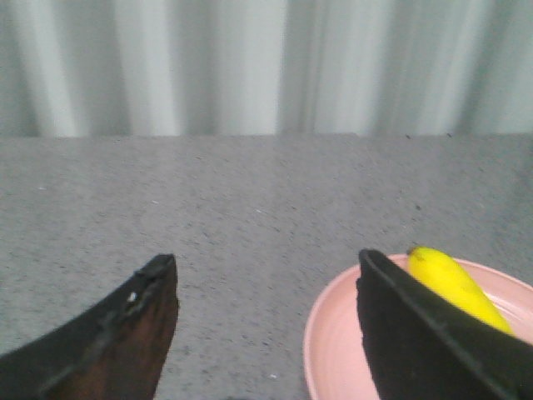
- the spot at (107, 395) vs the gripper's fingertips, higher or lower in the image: lower
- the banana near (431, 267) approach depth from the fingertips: 0.166 m
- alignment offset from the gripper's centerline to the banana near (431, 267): right: 0.125 m; down: 0.094 m
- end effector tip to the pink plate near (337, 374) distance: 0.190 m
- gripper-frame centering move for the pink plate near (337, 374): right: 0.049 m; down: 0.143 m
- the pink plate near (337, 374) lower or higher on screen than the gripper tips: lower
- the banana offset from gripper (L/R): right: 0.125 m
